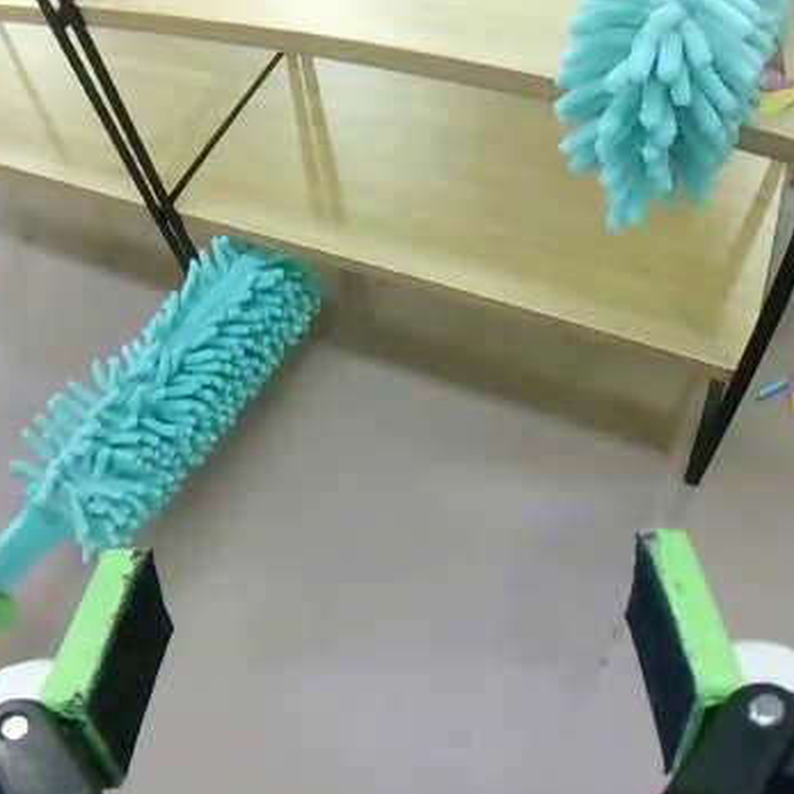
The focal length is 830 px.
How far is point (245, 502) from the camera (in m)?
0.602
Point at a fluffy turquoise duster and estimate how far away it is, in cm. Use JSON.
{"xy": [117, 445], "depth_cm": 49.4}
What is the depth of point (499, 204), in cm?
53.3
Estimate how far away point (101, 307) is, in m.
0.727
